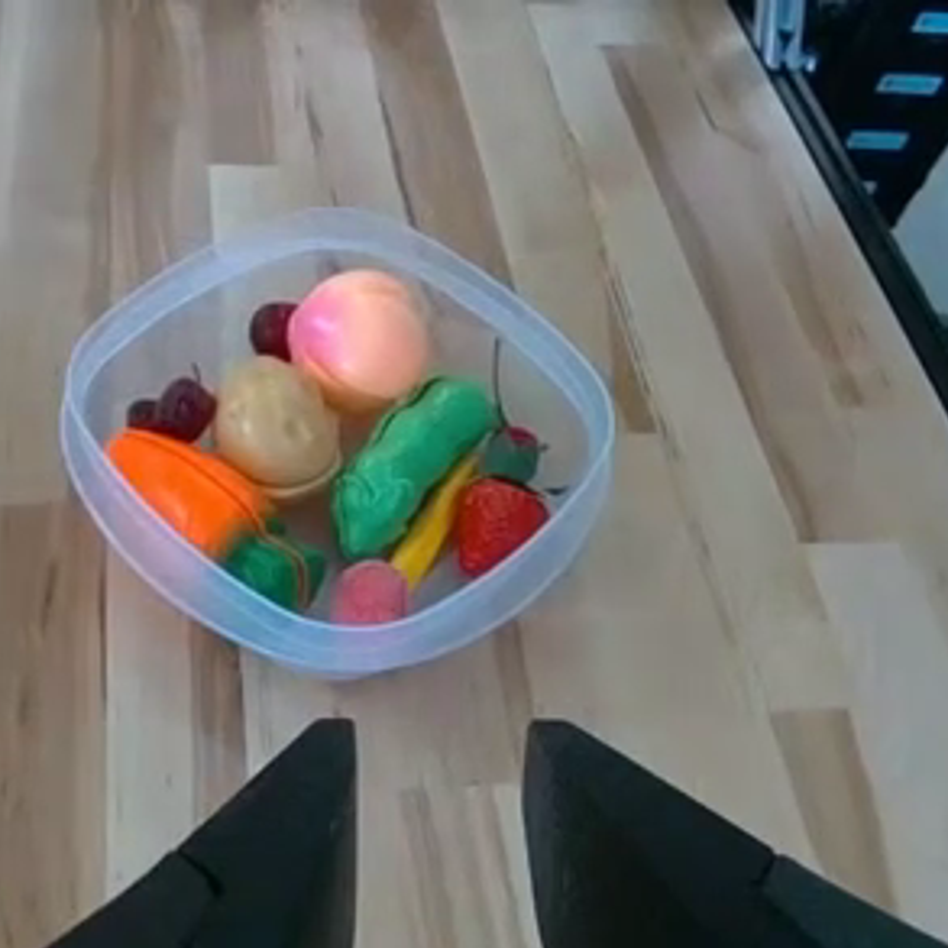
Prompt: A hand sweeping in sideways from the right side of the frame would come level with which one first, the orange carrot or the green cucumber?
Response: the green cucumber

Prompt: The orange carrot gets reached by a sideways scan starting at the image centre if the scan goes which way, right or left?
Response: left

